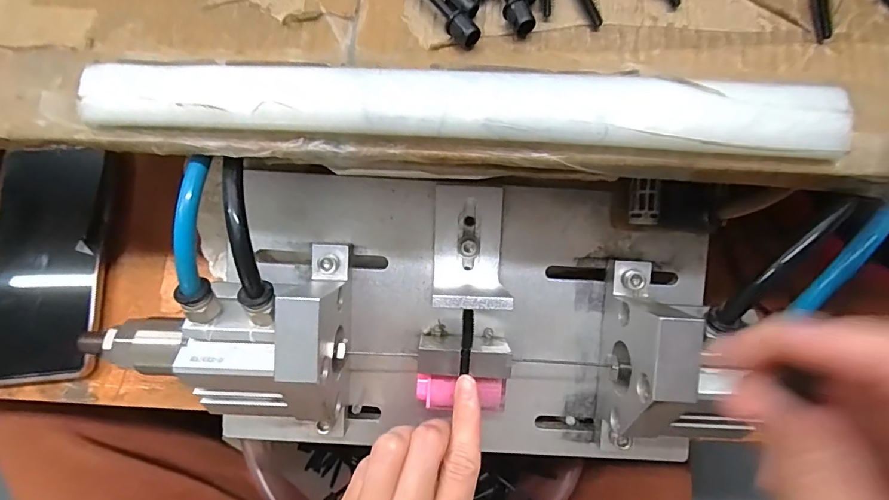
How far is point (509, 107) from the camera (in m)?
0.168
